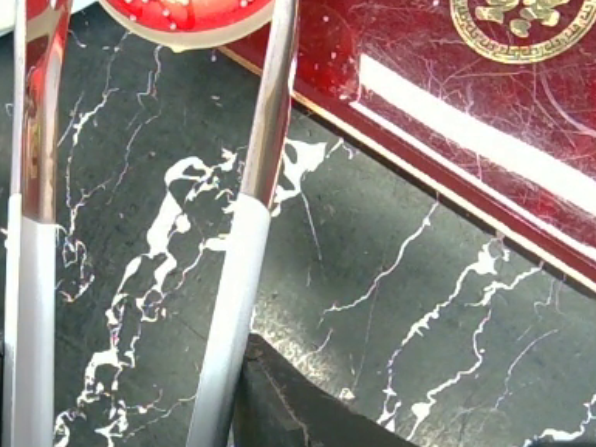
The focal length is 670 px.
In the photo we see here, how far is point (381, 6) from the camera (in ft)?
0.979

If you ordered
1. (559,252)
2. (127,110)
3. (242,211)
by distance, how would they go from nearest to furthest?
(242,211) < (559,252) < (127,110)

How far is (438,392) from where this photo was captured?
0.306 m

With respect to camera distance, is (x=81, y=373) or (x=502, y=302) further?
(x=81, y=373)

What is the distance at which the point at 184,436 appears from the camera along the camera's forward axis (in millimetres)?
320

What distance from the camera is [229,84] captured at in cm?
31.0

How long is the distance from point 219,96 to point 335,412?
23.4cm

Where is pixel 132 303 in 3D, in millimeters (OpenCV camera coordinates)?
(-81, 39, 319)

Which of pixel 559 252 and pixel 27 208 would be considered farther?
pixel 559 252

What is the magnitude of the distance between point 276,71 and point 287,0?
0.017m

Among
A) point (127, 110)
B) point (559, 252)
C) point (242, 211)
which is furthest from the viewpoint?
point (127, 110)

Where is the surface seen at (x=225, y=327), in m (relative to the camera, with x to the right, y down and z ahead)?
(-0.014, 0.019, 0.123)

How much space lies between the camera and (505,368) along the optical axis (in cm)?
30.3

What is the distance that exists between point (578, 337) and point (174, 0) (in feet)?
0.718

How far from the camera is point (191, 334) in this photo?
31.7 cm

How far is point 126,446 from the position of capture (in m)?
0.323

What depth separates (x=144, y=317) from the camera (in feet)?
1.047

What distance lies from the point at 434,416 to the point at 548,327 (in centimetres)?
6.0

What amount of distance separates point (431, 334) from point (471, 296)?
0.023m

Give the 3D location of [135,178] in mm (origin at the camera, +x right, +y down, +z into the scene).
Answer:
(-78, -22, 316)

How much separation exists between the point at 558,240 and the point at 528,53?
76 millimetres

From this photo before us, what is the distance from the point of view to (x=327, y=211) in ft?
1.009
